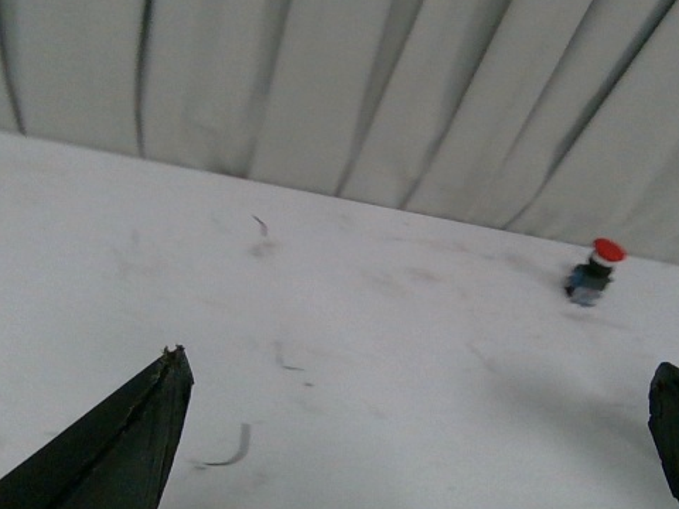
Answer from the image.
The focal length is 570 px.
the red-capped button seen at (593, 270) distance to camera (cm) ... 61.8
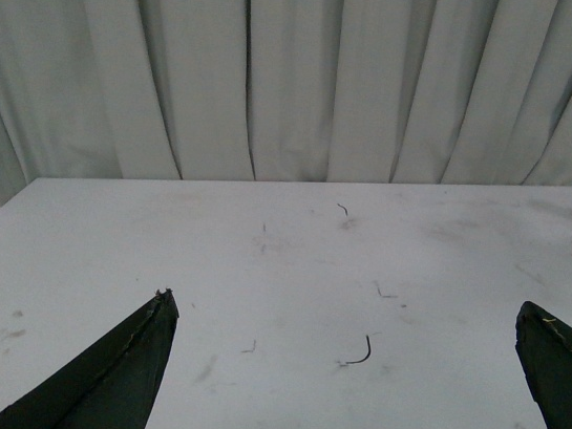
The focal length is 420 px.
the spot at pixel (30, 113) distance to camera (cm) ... 64.5
